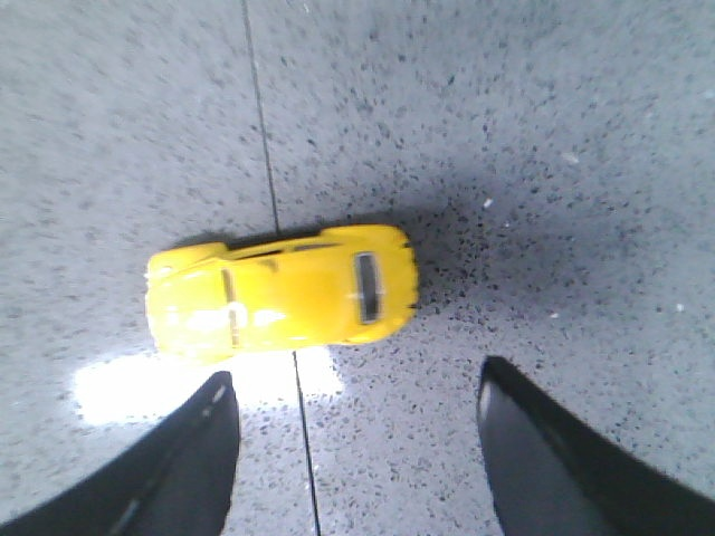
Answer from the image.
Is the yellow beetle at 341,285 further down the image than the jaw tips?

Nope.

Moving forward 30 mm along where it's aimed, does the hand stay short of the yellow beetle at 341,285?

yep

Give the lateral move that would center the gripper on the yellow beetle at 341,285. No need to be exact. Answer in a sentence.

That's 8 mm left.

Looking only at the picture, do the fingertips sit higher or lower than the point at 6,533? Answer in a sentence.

In the picture, the fingertips appear higher than the point at 6,533.

